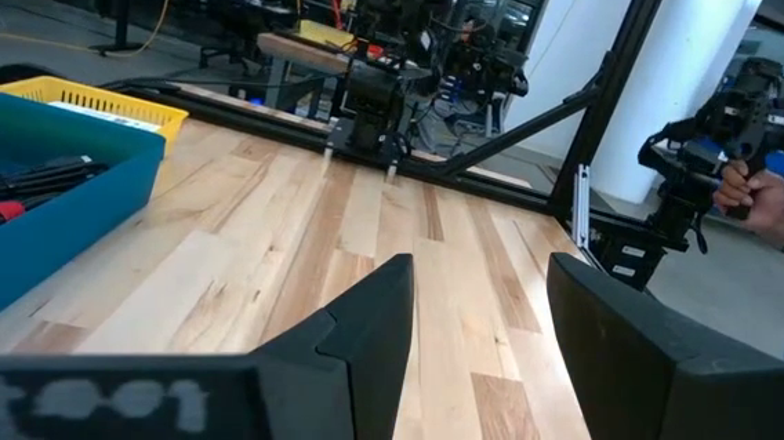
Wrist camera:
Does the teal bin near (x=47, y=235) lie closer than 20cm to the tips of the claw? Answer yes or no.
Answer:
No.
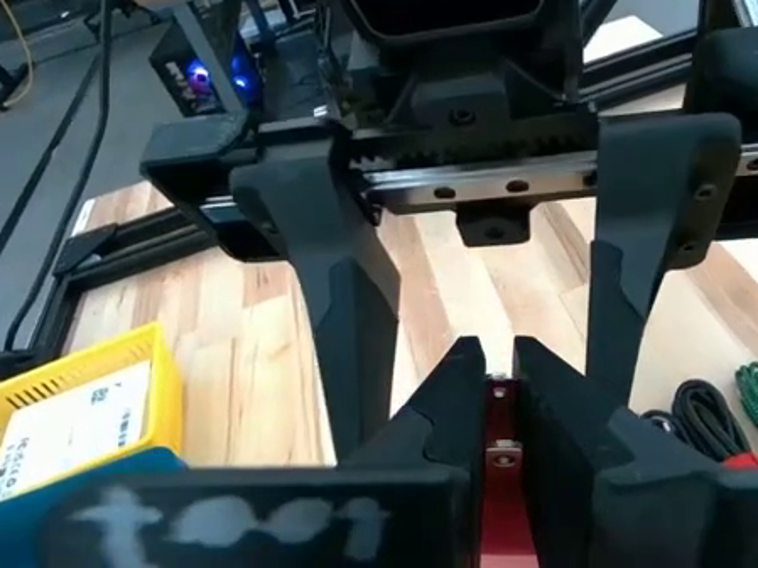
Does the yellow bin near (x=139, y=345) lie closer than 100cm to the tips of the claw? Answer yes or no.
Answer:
Yes.
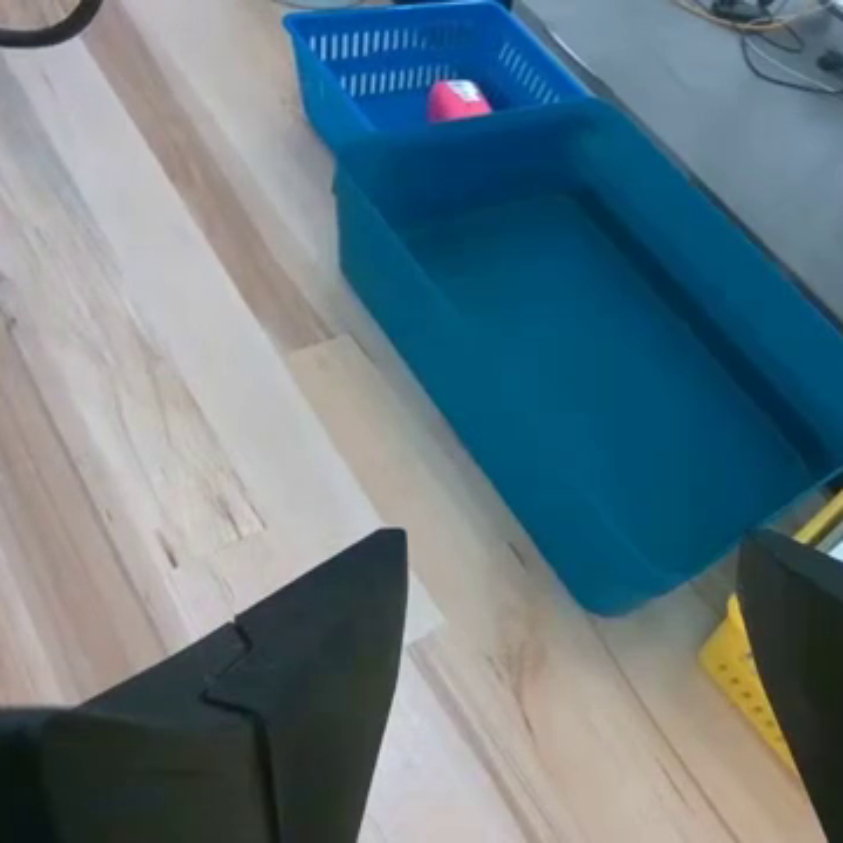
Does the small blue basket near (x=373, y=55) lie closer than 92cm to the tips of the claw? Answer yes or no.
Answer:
Yes.
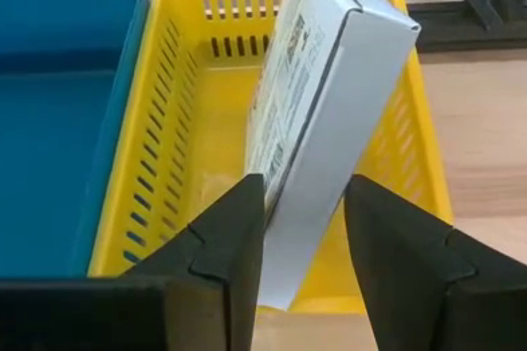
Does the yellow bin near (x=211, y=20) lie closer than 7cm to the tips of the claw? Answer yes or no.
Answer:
No.
